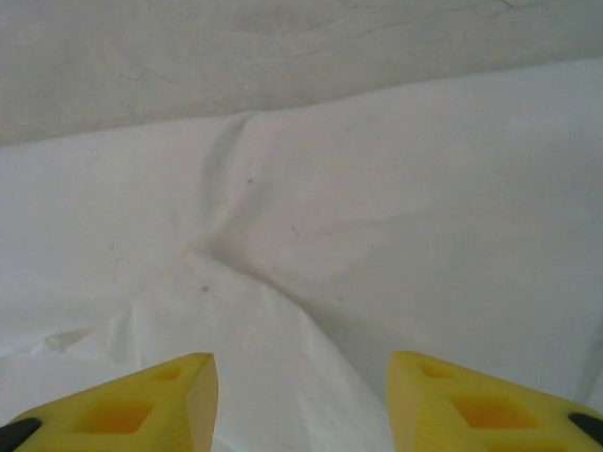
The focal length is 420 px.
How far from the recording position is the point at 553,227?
14.7 centimetres

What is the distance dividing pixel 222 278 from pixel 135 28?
0.400ft

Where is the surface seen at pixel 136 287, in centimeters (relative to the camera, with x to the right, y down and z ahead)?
(-7.9, 2.9, 19.8)

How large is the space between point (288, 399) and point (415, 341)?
6.1cm

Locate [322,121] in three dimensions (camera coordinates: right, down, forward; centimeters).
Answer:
(0.8, -4.2, 16.7)

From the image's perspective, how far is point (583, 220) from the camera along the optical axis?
14.4cm

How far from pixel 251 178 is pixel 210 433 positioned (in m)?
0.109

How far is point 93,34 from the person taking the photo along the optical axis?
0.633ft

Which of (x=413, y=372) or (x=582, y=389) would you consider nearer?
(x=413, y=372)

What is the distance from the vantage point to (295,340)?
0.583 ft

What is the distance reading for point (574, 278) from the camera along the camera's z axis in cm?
14.7

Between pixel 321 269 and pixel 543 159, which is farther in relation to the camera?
pixel 321 269

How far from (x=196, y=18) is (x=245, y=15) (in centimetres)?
2.3

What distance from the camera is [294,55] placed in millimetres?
167

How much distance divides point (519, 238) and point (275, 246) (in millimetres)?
93

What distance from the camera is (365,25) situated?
15.9 centimetres

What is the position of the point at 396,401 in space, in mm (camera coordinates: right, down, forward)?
(19, 36, 85)

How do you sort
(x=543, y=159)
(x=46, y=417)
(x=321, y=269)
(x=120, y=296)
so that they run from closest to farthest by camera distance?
(x=46, y=417) → (x=543, y=159) → (x=321, y=269) → (x=120, y=296)

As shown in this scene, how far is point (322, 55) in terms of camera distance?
0.539 feet

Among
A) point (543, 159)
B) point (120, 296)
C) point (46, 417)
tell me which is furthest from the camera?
point (120, 296)

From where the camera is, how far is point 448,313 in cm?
15.9

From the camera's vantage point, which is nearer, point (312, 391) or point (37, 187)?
point (312, 391)

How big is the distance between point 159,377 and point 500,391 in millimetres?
61
